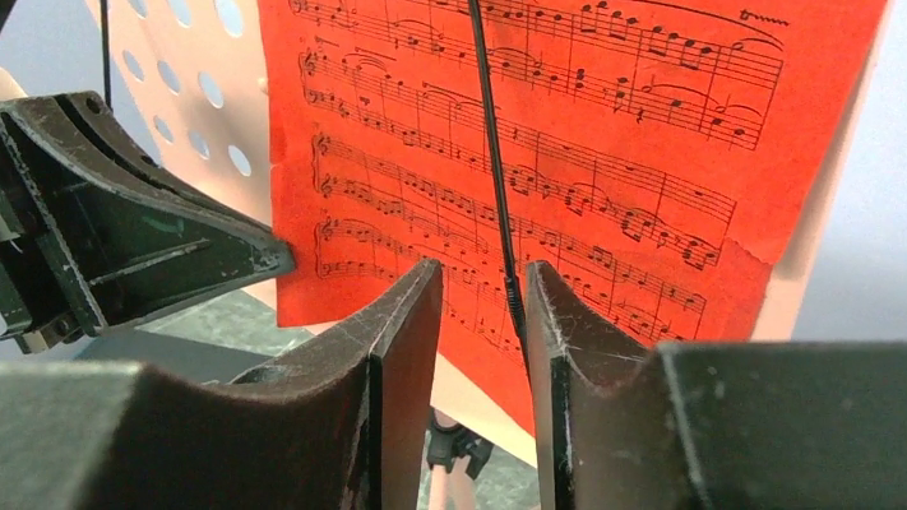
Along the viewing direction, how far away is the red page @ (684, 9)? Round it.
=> about 13 cm
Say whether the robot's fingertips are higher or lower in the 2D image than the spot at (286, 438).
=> higher
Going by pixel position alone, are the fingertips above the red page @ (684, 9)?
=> no
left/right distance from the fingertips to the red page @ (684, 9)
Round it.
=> 5 cm to the right
